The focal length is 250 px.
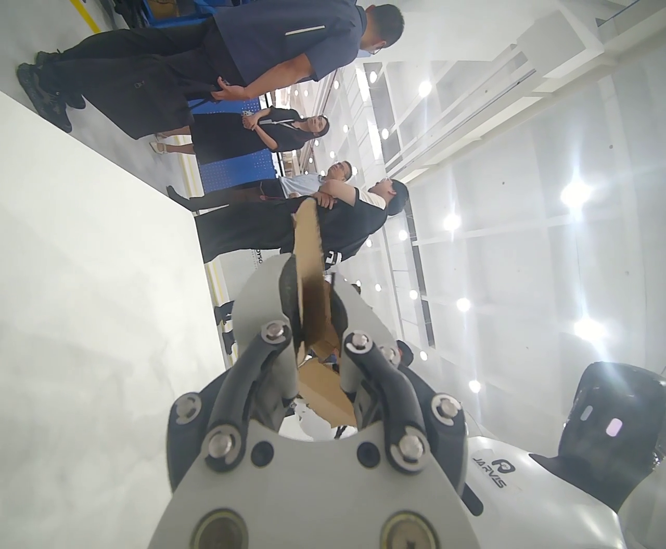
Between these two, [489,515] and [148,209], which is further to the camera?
[148,209]

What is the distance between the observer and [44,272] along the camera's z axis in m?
0.21

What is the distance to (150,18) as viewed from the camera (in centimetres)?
205.1

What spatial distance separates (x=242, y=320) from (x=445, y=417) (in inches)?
2.97

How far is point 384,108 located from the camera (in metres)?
4.24

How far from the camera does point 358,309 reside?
10.4 cm

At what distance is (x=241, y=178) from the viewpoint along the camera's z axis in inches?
125.52

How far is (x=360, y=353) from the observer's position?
80 mm

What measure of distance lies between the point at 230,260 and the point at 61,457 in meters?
3.22

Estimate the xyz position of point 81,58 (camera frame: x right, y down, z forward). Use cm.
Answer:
(-92.4, -86.3, 84.9)

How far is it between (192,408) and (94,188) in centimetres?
37.4

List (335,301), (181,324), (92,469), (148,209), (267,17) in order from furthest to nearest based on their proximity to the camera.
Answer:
(267,17) → (181,324) → (148,209) → (92,469) → (335,301)

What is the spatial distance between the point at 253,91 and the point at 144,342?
3.608 feet

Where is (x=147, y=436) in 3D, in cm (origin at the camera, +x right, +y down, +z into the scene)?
(-22.3, 20.6, 31.0)

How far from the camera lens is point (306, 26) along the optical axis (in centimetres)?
91.5

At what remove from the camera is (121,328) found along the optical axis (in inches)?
12.13

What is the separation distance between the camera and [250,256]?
128.54 inches

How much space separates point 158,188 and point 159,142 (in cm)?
54.7

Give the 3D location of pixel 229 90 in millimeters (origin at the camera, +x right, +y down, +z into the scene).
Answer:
(-367, -778, 990)

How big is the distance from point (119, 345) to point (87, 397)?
8.0cm

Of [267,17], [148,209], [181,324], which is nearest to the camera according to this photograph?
[148,209]

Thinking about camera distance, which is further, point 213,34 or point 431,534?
point 213,34
